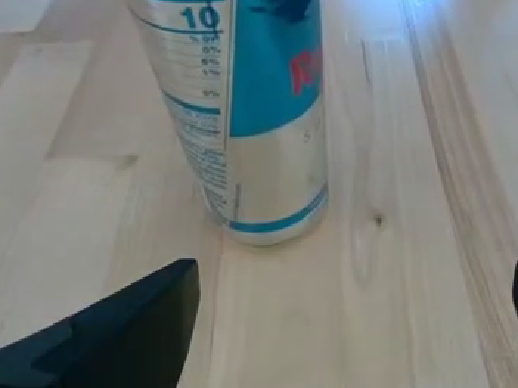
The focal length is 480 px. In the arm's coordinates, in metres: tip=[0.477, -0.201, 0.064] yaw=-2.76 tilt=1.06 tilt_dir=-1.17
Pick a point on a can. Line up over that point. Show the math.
Can: at (245, 89)
Where the gripper would land: (345, 382)
Offset right in the image ≈ -0.027 m
Offset up in the image ≈ 0.054 m
Image right, in the arm's axes = (cos(yaw), sin(yaw)) = (cos(-2.76), sin(-2.76)) = (-0.928, -0.372)
Image up, in the arm's axes = (-sin(yaw), cos(yaw)) = (0.372, -0.928)
Move = offset right · image right + offset up · image up = -0.027 · (-0.928, -0.372) + 0.054 · (0.372, -0.928) = (0.045, -0.040) m
Target = tip + move = (0.477, -0.201) + (0.045, -0.040) = (0.522, -0.241) m
Length of the move = √(0.045² + (-0.040)²) = 0.060 m
Lined up before the move (within 0.02 m)? 0.060 ≥ 0.02, so no
